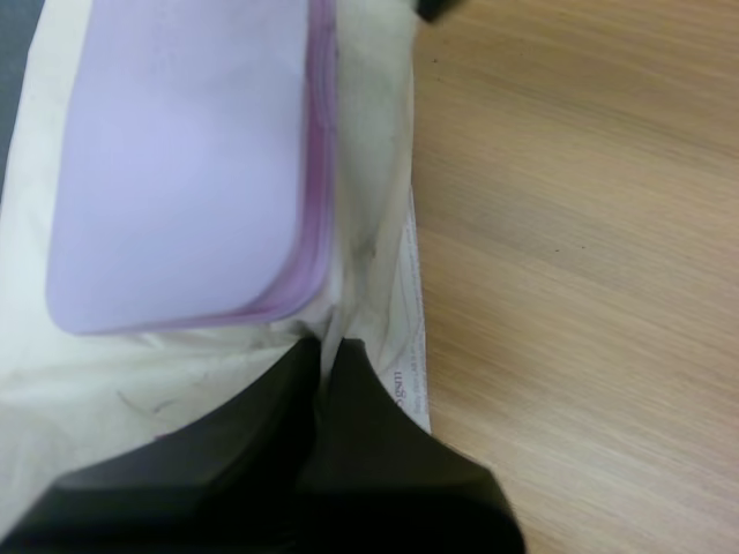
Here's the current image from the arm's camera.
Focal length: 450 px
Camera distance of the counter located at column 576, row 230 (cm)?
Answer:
16.5 centimetres
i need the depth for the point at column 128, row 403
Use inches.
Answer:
6.1 inches
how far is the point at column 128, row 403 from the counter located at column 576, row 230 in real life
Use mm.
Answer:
171 millimetres
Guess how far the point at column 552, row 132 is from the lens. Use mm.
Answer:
182 millimetres
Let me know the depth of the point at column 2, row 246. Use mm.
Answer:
159 millimetres
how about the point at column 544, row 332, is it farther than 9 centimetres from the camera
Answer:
Yep
